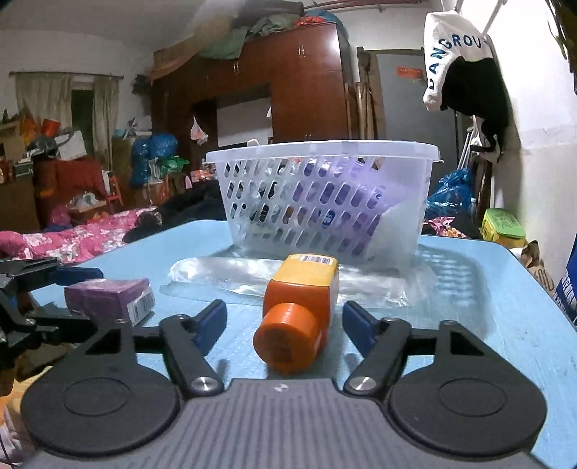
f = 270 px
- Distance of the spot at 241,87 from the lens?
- 2.59 m
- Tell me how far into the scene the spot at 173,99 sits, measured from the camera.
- 2.99 m
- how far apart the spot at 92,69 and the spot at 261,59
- 2.55 m
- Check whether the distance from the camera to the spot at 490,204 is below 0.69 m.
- No
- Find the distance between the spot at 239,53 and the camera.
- 2.43 m
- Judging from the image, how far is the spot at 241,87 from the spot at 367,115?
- 1.39 m
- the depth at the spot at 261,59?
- 2.39 m
